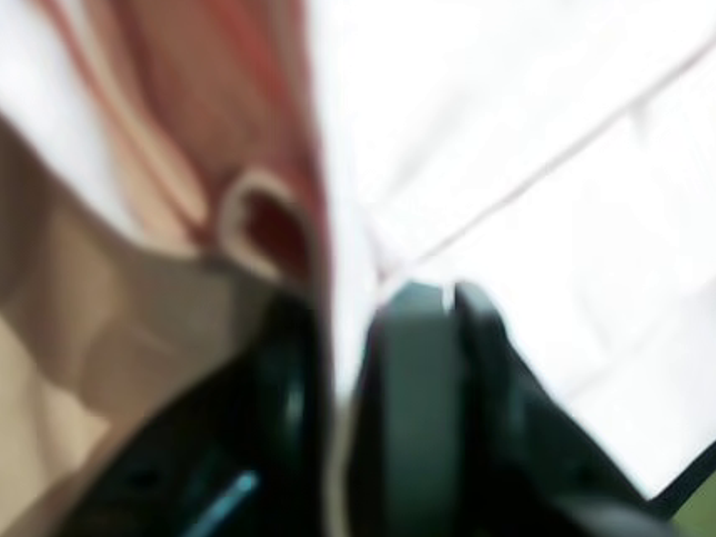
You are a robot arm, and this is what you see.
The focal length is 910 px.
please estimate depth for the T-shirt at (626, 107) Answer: approximately 21.6 cm
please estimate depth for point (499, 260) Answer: approximately 19.7 cm
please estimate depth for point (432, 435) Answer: approximately 9.3 cm
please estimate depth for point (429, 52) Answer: approximately 19.8 cm
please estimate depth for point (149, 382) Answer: approximately 14.9 cm
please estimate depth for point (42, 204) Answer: approximately 14.5 cm
